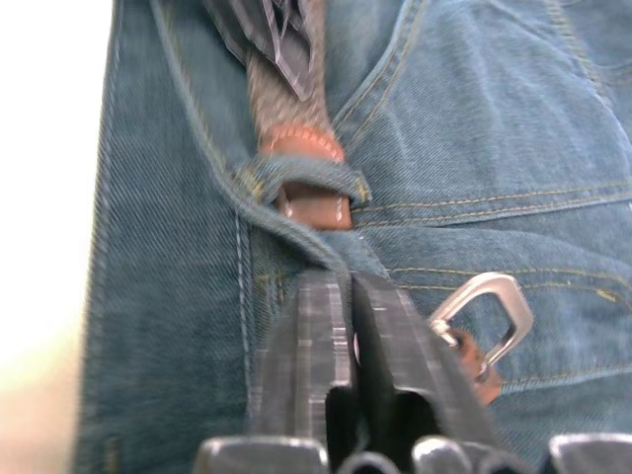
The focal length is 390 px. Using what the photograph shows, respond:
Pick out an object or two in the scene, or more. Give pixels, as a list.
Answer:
- buckle (484,314)

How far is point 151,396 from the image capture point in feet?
0.329

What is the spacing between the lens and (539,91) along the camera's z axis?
20.4 centimetres

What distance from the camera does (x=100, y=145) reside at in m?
0.120

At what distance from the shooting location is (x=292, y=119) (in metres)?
0.134

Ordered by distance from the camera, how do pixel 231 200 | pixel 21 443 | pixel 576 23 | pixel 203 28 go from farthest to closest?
pixel 576 23 > pixel 203 28 > pixel 231 200 > pixel 21 443

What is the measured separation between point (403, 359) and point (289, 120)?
3.75 inches

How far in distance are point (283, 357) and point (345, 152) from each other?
0.102 m

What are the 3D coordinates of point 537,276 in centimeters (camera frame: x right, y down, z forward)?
(8.8, 1.7, 15.3)

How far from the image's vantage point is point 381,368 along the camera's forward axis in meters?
0.063

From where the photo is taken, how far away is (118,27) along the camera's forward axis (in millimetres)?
137

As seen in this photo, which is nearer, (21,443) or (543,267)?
(21,443)

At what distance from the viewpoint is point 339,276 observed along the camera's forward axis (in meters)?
0.094

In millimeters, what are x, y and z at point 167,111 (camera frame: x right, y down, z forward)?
(-51, -42, 132)

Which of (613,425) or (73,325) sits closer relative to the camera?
(73,325)

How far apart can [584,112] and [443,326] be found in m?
0.176

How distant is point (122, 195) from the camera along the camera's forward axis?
0.385 feet

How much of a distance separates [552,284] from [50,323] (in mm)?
173
